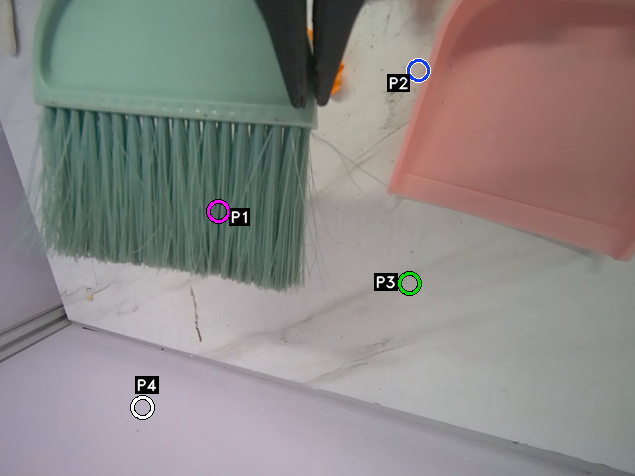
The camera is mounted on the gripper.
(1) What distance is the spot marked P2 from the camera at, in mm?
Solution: 182 millimetres, roughly.
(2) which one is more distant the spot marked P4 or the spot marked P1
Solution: The farther one is the spot marked P4.
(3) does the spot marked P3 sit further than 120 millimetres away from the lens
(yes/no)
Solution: Yes
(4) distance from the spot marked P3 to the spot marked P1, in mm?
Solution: roughly 170 millimetres
